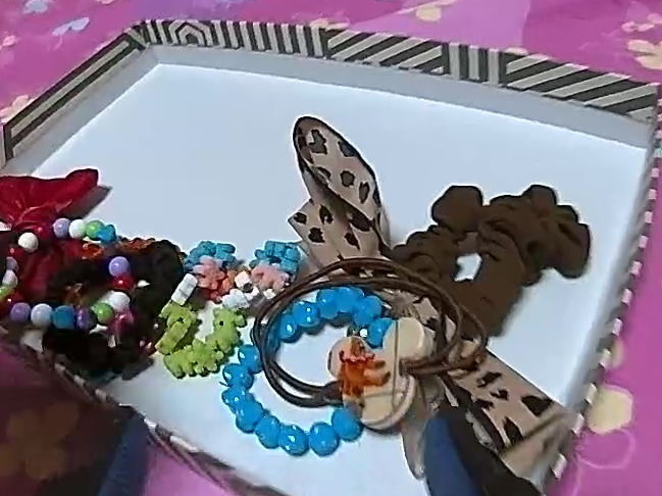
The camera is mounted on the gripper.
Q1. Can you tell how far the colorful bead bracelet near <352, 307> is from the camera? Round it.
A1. 21 centimetres

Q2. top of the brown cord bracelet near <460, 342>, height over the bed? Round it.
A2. 3 centimetres

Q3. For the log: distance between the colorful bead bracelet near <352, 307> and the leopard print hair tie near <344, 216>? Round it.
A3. 3 centimetres

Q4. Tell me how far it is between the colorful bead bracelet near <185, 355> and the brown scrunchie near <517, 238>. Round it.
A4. 13 centimetres

